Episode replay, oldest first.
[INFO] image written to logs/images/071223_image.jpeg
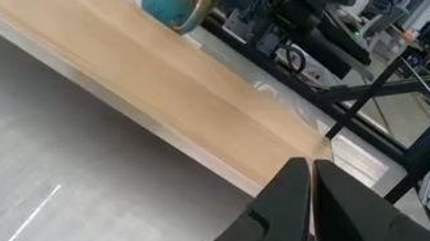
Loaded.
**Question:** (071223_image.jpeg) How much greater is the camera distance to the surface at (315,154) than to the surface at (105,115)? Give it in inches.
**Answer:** 3.3

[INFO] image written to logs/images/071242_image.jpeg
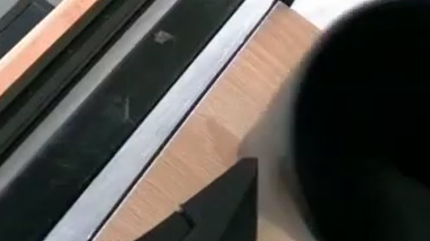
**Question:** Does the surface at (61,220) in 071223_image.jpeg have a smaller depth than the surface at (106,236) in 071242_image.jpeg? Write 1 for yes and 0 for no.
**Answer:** 0

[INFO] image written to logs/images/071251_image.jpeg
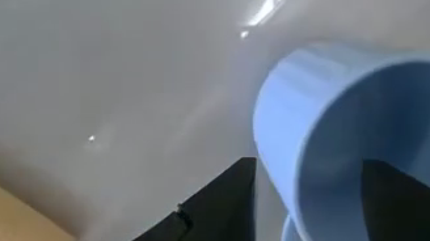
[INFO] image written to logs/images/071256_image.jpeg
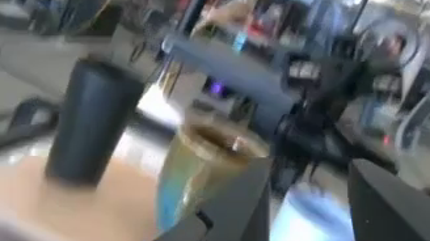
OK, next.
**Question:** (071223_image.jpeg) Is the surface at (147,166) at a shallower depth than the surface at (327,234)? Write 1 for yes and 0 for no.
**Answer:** 0

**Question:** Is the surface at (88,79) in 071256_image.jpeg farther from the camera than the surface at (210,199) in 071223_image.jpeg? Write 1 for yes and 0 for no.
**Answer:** 1

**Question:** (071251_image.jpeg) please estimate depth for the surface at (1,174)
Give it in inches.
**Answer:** 9.3

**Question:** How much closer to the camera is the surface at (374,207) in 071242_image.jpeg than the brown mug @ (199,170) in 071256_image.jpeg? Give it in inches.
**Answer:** 12.7

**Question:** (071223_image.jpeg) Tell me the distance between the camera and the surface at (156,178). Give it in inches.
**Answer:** 13.9

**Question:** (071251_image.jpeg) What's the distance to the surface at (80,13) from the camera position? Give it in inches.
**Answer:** 8.8

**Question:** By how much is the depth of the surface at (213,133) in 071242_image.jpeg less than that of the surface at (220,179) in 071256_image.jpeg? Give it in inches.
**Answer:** 6.0

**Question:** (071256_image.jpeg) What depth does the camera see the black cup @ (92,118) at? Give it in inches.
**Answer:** 19.0

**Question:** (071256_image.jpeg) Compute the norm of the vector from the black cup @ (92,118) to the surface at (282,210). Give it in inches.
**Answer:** 9.0

